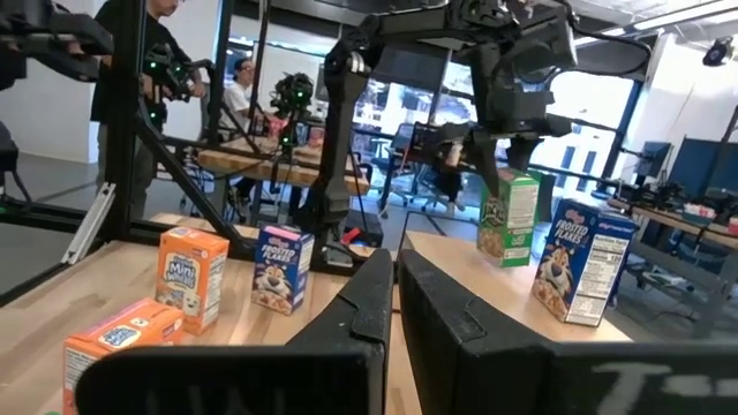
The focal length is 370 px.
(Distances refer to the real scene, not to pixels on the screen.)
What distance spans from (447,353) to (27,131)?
16.583ft

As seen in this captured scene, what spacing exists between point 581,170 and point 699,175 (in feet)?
4.637

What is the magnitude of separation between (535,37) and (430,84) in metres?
4.342

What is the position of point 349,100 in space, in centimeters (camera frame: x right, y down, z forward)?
(-3.1, -19.0, 68.1)

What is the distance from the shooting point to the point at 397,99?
459.8 centimetres

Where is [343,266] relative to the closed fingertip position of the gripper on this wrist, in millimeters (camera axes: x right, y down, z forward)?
(-58, 103, 635)

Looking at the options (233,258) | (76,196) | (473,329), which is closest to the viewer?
(473,329)

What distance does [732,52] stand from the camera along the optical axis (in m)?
3.637

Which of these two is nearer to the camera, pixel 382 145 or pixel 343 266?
pixel 343 266

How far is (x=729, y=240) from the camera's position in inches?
106.37

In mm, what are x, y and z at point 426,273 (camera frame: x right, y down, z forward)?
(14, 16, 87)

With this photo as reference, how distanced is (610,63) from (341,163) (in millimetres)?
5152

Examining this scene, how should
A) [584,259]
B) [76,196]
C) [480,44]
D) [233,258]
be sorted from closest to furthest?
[584,259] → [480,44] → [233,258] → [76,196]

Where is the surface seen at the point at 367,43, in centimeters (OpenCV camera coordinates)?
(0.1, -27.7, 63.7)

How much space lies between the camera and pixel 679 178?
3605 millimetres

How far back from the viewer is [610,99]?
4.642 metres

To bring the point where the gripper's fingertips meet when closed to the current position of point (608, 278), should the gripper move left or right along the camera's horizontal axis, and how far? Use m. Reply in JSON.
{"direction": "right", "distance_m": 0.237}

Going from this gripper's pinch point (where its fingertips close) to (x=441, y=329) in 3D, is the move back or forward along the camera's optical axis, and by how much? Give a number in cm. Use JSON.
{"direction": "back", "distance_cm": 4.2}

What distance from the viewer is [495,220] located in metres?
0.533

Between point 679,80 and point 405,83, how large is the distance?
10.007 feet

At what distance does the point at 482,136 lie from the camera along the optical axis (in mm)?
490

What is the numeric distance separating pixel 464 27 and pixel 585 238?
332 mm

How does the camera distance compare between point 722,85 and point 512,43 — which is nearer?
point 512,43

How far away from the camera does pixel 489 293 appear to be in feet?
1.415

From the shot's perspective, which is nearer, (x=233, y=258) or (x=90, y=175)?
(x=233, y=258)

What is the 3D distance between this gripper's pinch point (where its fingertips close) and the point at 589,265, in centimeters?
34.3

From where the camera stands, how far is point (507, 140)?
54.6 cm
